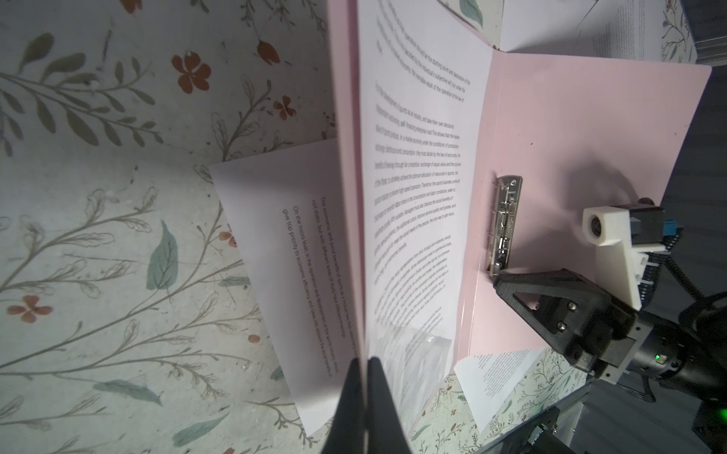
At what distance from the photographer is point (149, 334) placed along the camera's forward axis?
14.0 cm

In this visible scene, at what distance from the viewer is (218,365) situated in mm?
163

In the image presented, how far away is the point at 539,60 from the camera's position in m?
0.227

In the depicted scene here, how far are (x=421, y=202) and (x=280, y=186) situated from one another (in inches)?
3.47

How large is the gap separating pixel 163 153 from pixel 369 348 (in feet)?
0.428

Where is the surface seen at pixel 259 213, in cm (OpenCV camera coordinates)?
(-6.3, -0.8, 15.5)

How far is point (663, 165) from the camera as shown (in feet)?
0.833

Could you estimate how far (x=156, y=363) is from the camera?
145 millimetres

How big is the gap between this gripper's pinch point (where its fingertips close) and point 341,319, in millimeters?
112

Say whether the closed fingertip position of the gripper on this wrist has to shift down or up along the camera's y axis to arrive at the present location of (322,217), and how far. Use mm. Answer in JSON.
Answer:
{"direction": "up", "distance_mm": 57}

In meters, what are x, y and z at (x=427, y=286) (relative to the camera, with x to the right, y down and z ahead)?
(0.048, 0.042, 0.193)

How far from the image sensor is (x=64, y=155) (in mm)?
109

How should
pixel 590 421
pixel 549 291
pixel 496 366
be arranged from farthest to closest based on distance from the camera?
pixel 590 421 > pixel 496 366 > pixel 549 291

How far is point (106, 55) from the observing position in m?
0.109

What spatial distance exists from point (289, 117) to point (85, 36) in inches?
3.37

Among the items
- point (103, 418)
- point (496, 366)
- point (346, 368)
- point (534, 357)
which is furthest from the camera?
point (534, 357)

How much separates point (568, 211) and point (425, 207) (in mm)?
196

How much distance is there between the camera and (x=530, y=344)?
1.007ft

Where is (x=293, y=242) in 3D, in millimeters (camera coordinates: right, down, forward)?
(-47, 10, 170)

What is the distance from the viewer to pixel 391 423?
6.5 centimetres

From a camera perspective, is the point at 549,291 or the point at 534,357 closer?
the point at 549,291

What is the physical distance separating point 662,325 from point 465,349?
0.176 metres

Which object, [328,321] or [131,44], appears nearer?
[131,44]

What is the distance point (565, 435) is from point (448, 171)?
0.809 meters

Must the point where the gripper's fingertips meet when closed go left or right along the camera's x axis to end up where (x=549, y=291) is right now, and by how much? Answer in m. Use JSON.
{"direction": "right", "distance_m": 0.178}

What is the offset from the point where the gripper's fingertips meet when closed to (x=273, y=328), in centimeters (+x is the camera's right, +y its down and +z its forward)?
(-6.2, 1.5, 8.2)

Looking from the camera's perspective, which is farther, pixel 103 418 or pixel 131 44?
pixel 103 418
